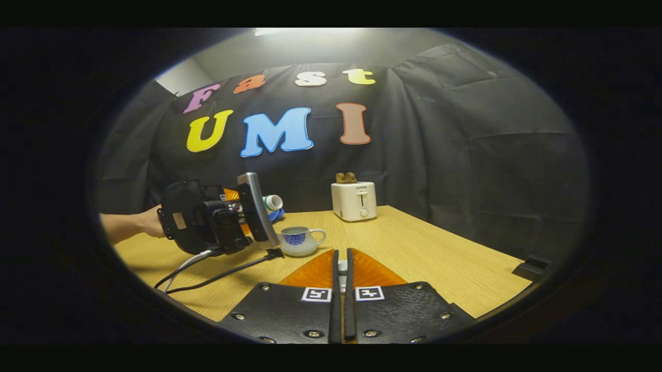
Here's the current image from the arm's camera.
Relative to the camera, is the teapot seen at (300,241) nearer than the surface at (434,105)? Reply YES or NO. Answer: YES.
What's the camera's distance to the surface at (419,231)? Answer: The camera is 39 cm from the surface at (419,231).
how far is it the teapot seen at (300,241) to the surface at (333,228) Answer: I'd say 21 cm.
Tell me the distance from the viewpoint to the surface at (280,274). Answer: That's 25 cm.
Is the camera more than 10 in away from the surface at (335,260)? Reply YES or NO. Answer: NO.
